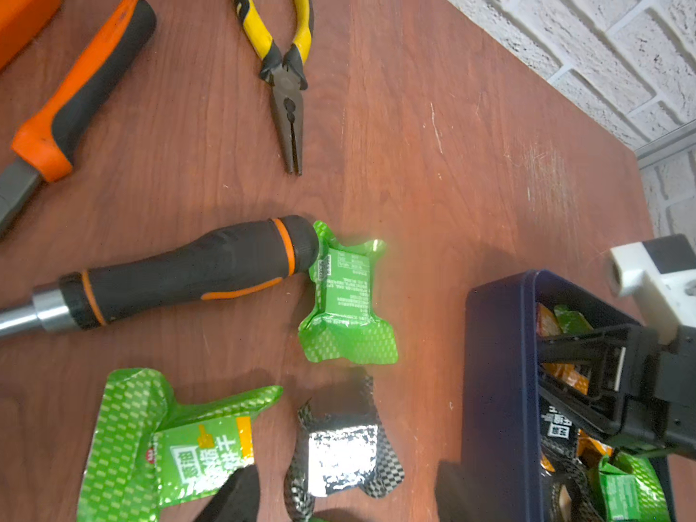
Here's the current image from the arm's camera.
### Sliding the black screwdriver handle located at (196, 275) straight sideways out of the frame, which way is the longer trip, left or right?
Right.

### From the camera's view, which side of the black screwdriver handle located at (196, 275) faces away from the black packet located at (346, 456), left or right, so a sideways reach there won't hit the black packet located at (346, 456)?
Left.

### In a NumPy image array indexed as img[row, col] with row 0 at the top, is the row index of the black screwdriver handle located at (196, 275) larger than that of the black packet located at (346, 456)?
No.

